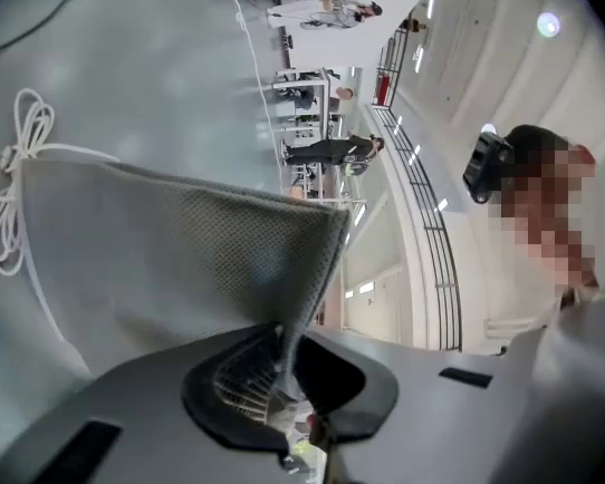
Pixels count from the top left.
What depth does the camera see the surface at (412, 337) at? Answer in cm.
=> 248.2 cm.
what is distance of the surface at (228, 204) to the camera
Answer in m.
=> 0.090 m.
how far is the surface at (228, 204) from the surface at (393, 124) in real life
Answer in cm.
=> 687.7 cm.
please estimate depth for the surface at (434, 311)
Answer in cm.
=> 254.3 cm.
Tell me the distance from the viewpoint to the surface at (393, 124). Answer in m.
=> 4.768 m.
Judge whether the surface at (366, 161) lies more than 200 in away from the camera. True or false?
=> False.
